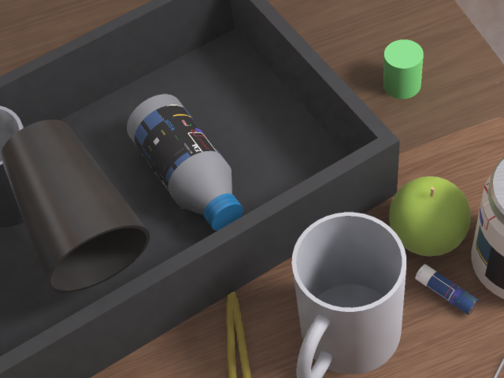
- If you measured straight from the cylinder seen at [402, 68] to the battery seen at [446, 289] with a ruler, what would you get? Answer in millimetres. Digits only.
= 206
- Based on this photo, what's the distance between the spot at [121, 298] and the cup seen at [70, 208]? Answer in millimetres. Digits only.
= 74
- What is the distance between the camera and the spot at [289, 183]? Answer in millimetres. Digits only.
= 769
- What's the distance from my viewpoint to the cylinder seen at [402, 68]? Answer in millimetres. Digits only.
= 779
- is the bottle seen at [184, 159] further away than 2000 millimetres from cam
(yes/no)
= no
